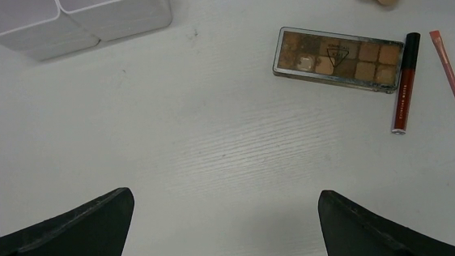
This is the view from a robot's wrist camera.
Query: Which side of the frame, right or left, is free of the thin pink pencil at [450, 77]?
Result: left
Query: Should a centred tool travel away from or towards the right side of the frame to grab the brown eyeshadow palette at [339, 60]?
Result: towards
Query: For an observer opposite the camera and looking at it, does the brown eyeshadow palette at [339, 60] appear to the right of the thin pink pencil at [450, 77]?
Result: yes
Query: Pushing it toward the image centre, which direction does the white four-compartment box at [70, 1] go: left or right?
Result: right
